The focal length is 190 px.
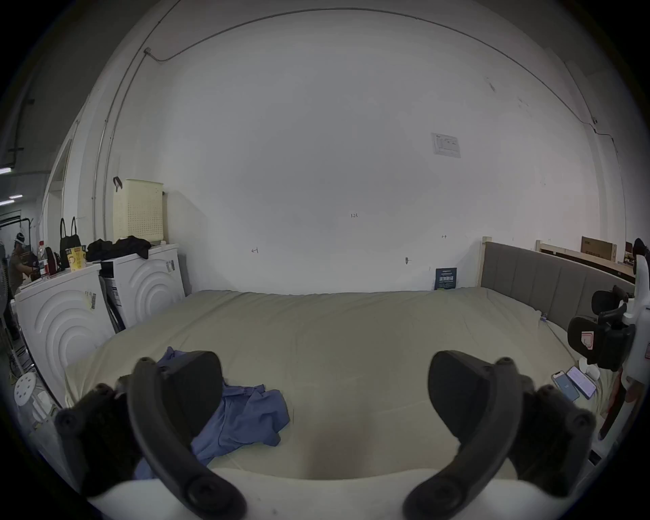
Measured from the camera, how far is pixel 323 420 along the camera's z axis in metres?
0.337

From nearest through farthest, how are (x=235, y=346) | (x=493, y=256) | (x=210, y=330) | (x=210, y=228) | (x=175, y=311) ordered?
(x=235, y=346), (x=210, y=330), (x=175, y=311), (x=493, y=256), (x=210, y=228)

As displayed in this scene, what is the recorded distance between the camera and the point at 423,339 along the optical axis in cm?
61.4

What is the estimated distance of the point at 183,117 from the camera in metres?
1.048

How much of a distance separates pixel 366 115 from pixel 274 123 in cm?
61.0

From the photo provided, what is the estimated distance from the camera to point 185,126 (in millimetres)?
1066

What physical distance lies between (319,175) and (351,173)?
200mm

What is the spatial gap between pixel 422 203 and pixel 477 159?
0.622 metres

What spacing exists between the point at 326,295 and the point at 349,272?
21.4cm

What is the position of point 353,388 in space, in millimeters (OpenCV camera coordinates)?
(76, 337, 435)

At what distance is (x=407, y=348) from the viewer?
0.578 meters

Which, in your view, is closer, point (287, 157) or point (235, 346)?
point (235, 346)

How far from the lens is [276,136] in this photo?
106.9 centimetres

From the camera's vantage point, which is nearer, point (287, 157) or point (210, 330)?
point (210, 330)

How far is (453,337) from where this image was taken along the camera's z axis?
589 mm

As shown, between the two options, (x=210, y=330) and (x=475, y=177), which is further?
(x=475, y=177)

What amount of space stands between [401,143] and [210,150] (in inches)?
52.70

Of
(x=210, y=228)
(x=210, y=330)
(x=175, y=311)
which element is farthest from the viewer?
(x=210, y=228)

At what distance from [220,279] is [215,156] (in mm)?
914

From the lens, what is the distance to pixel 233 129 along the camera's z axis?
1.068 meters

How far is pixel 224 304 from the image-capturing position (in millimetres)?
961

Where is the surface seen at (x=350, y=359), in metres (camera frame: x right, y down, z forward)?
(0.081, 0.311, 0.556)

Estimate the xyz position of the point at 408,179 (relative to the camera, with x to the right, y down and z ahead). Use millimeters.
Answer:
(527, -511, 1076)
